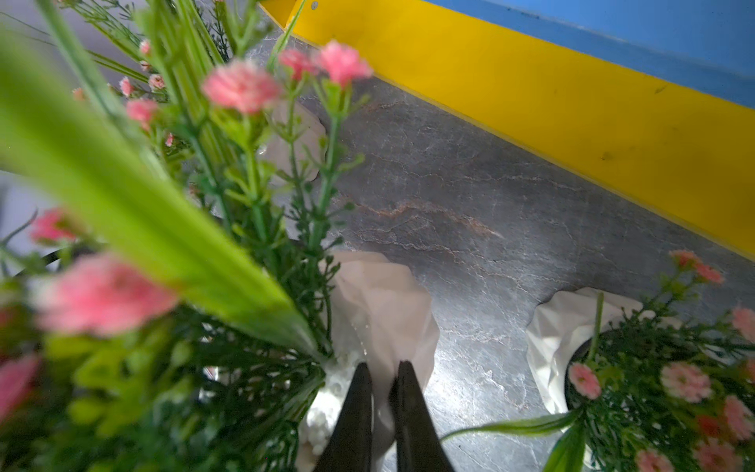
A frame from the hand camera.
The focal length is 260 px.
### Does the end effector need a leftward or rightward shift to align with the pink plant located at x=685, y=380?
Right.

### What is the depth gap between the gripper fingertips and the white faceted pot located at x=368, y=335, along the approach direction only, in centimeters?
Around 1.0 cm to go.

